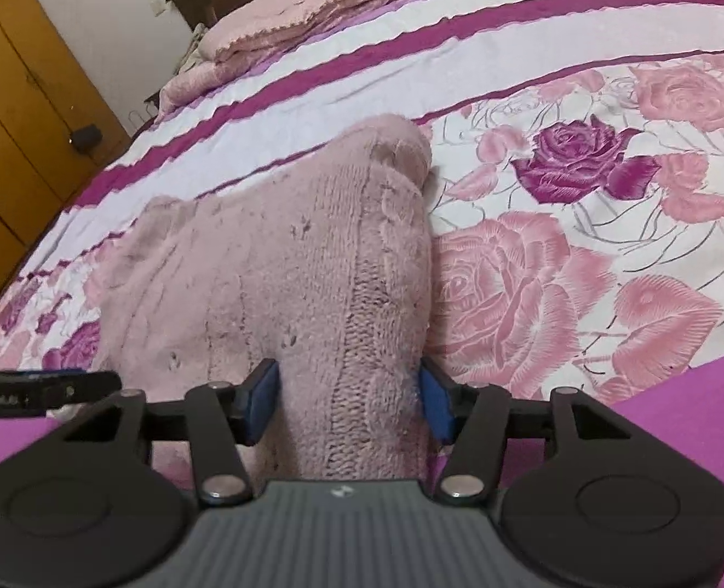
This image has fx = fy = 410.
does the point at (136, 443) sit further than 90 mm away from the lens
no
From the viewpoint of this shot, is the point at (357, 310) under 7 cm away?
no
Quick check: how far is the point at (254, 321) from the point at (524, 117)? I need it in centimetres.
The segment joining the point at (254, 321) and the point at (524, 117) has a length of 23.4 cm.
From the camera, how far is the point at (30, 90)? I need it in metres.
The camera sees the point at (30, 90) at a depth of 1.634 m.
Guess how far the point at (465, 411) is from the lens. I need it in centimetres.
Measured from the camera, the point at (465, 411) is 9.3 cm away.
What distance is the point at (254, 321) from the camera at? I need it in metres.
Along the camera's viewing axis, the point at (254, 321) is 0.153 m out.
